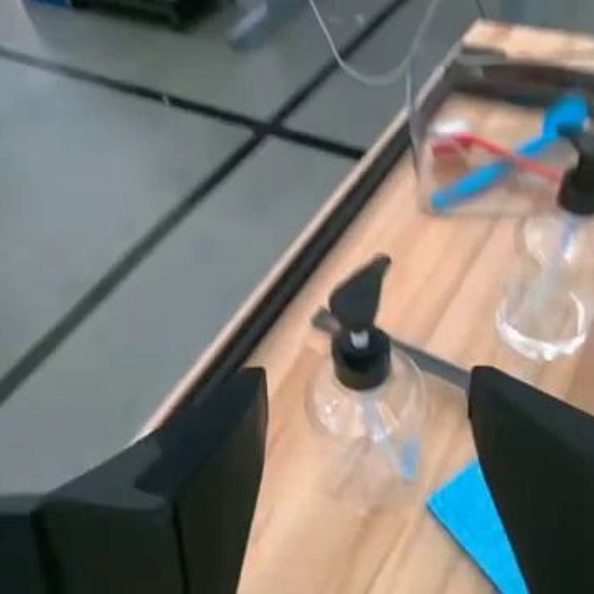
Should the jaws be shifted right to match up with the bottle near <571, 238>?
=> yes
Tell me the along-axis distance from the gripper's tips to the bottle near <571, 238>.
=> 246 millimeters
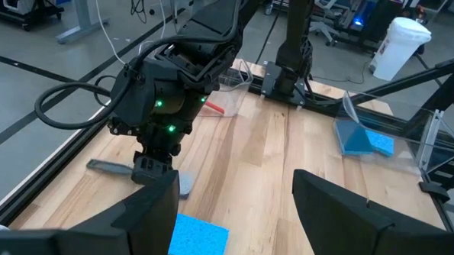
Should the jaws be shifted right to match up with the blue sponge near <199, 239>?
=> no
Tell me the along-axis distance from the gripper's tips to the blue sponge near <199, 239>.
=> 200 millimeters
